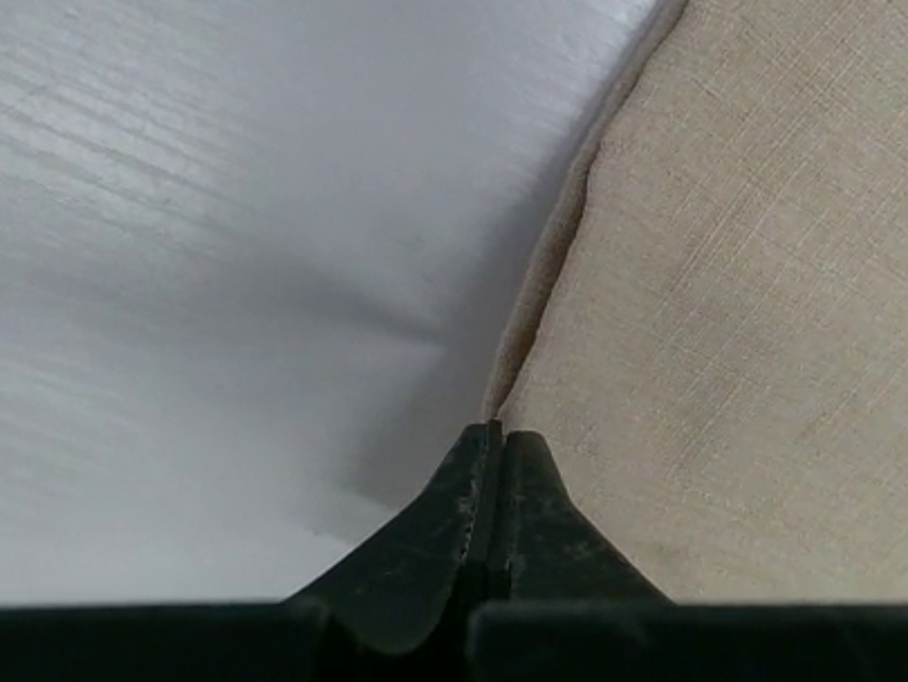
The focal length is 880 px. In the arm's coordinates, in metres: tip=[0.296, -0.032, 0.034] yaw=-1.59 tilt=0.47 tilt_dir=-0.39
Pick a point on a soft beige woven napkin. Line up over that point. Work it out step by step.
Soft beige woven napkin: pixel (895, 326)
Where the gripper would land: (486, 377)
Error right in the image ≈ 0.087 m
Error up in the image ≈ 0.004 m
Image right, in the arm's axes = (cos(yaw), sin(yaw)) = (cos(-1.59), sin(-1.59)) = (-0.019, -1.000)
Image up, in the arm's axes = (-sin(yaw), cos(yaw)) = (1.000, -0.019)
Move = error right * image right + error up * image up = 0.087 * (-0.019, -1.000) + 0.004 * (1.000, -0.019) = (0.002, -0.087) m
New position = tip + move = (0.296, -0.032) + (0.002, -0.087) = (0.298, -0.119) m
Length of the move = sqrt(0.002^2 + (-0.087)^2) = 0.087 m
Already lined up (within 0.02 m)? 0.087 >= 0.02, so no
